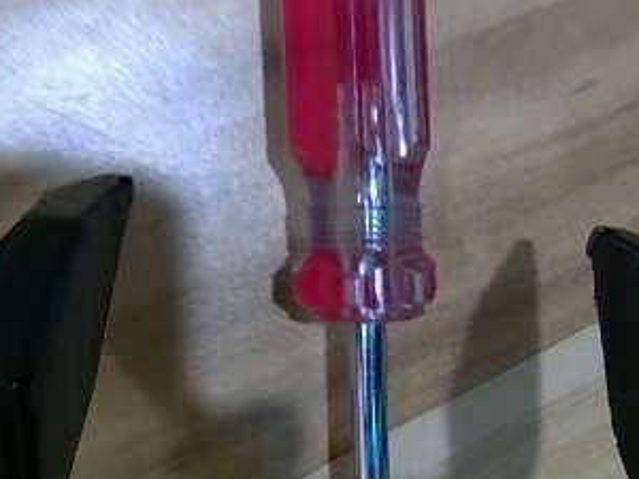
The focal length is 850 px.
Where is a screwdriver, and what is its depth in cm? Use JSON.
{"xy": [350, 133], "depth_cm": 11.6}
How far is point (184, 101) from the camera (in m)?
0.12
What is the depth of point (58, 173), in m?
0.12
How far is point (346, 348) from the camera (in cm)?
12.7
